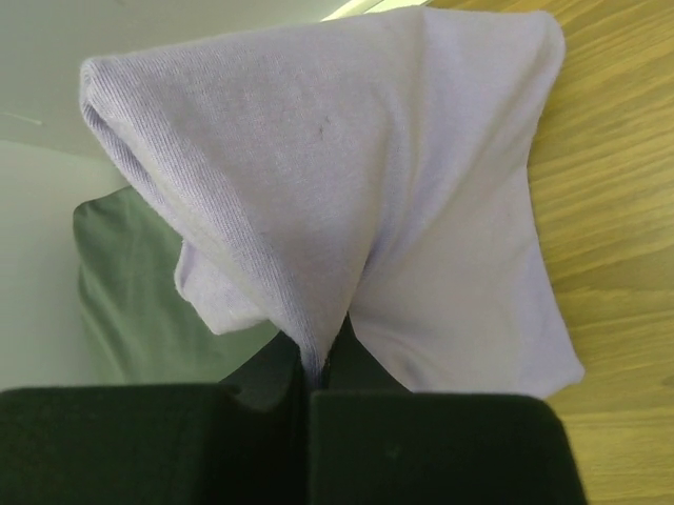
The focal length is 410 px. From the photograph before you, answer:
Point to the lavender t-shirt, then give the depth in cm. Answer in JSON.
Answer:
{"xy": [348, 179], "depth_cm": 12.7}

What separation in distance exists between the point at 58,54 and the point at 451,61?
0.313 m

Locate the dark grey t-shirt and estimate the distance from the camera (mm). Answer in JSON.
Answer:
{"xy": [132, 284], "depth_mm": 344}

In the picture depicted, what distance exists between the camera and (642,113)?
0.840 feet

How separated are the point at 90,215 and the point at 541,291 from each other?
15.06 inches

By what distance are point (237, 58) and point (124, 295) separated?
292 millimetres

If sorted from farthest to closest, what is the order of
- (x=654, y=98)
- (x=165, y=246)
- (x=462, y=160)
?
1. (x=165, y=246)
2. (x=654, y=98)
3. (x=462, y=160)

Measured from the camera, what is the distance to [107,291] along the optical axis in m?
0.356

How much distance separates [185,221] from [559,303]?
263mm

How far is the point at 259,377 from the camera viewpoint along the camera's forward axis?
0.080m

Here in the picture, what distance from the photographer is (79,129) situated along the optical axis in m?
0.424

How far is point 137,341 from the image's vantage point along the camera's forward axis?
332mm

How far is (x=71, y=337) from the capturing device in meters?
0.407

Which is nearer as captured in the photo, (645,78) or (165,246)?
(645,78)

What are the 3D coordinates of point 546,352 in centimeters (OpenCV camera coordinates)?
(13.2, 6.1, 26.3)

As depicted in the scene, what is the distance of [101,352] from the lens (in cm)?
35.7

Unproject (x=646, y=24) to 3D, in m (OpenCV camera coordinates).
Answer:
(0.190, -0.145, 0.254)

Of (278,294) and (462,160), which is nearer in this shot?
(278,294)

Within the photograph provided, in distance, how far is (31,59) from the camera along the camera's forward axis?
318mm
